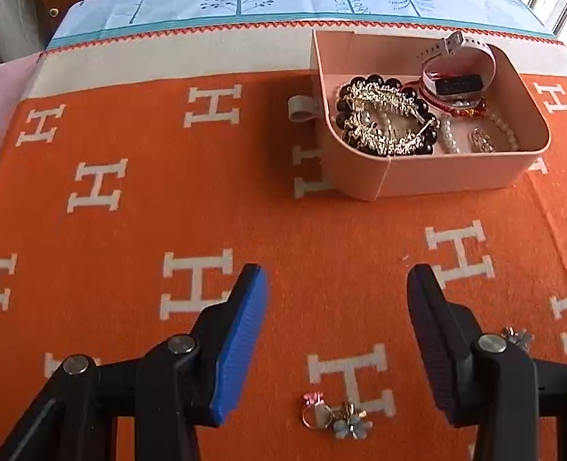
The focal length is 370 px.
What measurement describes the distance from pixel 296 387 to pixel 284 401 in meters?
0.011

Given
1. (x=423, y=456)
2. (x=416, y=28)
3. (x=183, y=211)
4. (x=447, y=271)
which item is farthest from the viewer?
(x=416, y=28)

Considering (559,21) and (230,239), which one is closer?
(230,239)

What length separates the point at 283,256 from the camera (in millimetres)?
237

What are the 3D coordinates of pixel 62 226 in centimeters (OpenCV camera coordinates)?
(-16.8, 0.4, 24.6)

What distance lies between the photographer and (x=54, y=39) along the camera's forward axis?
1.151 feet

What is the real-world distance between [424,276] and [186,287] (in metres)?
0.167

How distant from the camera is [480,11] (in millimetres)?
374

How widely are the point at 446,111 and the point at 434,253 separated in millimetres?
124

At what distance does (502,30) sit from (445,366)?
1.524 ft

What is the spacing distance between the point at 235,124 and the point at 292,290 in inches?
5.47

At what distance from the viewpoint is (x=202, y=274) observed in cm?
23.2

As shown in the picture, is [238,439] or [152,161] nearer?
[238,439]

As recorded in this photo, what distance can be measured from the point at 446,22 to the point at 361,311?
353 millimetres

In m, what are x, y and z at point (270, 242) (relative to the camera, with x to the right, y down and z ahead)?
(-0.008, 0.008, 0.241)

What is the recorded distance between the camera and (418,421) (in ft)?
0.622

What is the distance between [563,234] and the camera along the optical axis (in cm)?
23.6

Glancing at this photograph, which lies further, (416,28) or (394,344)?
(416,28)

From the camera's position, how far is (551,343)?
201 mm

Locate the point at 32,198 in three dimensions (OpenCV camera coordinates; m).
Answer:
(-0.208, -0.016, 0.256)

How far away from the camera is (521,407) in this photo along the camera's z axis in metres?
0.051

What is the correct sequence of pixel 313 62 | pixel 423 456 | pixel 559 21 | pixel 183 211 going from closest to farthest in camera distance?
pixel 423 456
pixel 183 211
pixel 313 62
pixel 559 21

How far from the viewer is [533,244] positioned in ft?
0.768
